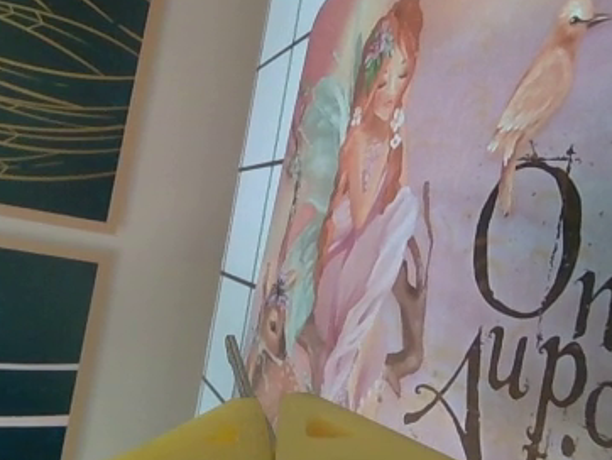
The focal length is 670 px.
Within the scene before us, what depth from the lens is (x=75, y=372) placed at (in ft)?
2.206

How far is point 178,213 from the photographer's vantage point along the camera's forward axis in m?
0.699

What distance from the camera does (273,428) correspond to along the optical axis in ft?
0.267

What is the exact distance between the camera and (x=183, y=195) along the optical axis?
2.298ft

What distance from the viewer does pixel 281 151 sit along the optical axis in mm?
530

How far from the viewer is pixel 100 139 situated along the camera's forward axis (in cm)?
67.5

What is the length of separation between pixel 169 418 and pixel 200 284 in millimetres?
141

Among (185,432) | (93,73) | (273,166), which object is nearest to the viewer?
(185,432)

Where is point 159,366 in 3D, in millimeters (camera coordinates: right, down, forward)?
(-153, 141, 694)

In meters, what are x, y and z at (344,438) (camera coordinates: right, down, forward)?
(0.004, 0.024, 0.079)

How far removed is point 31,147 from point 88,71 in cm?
9.8

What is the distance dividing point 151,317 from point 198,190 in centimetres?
14.1

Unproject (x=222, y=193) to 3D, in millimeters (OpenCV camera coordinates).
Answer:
(-90, -39, 708)

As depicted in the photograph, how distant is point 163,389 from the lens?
0.695 meters

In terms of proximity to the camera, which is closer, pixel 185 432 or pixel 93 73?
pixel 185 432

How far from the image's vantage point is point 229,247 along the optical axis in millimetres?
627

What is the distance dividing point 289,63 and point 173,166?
0.210 m

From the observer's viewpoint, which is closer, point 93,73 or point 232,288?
point 232,288

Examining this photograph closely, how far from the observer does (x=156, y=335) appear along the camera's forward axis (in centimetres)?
69.3

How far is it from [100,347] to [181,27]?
346mm

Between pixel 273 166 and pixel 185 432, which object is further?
pixel 273 166

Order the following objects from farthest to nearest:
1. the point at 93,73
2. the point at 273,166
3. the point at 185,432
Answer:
the point at 93,73 → the point at 273,166 → the point at 185,432

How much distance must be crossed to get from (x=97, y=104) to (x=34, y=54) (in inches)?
3.11
